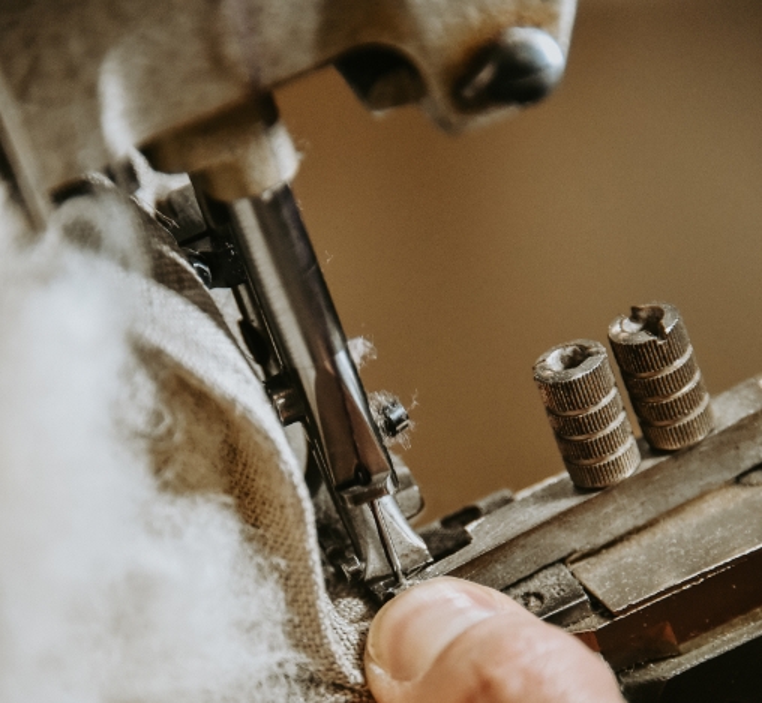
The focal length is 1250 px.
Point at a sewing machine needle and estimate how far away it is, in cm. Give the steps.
Position in the image: (387, 543)
Endpoints: (372, 501), (402, 585)
Span in pixels = √((402 − 372)² + (585 − 501)²) = 89 px
Physical span ≈ 1.2 cm
Distance from the camera = focal length × physical span ÷ span in pixels = 1250 × 1.2 ÷ 89 = 16.9 cm
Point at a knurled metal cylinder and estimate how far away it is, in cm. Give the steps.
Position in the image: (587, 414)
Endpoints: (563, 345), (611, 484)
Span in pixels = √((611 − 563)² + (484 − 345)²) = 147 px
Physical span ≈ 2.1 cm
Distance from the camera = focal length × physical span ÷ span in pixels = 1250 × 2.1 ÷ 147 = 17.9 cm
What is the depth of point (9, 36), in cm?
12.2
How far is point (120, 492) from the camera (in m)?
0.142
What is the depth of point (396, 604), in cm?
16.0
